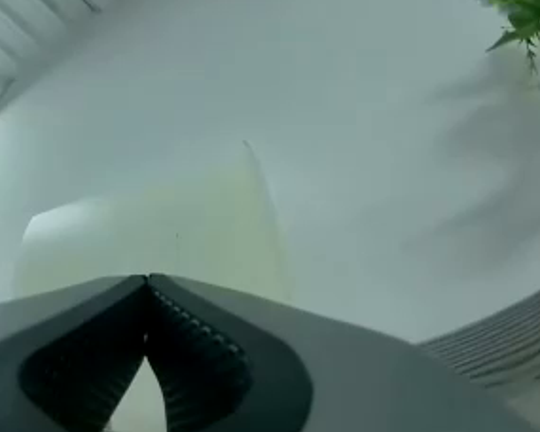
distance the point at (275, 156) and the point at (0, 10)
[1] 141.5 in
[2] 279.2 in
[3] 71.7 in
3

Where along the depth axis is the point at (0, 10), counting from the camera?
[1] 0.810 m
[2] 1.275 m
1

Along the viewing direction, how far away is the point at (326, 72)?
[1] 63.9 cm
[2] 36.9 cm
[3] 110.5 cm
2

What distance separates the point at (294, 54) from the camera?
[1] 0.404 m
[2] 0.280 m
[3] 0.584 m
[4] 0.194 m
1

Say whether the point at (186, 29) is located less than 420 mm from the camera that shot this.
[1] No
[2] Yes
1

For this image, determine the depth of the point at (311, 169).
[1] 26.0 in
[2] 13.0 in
2

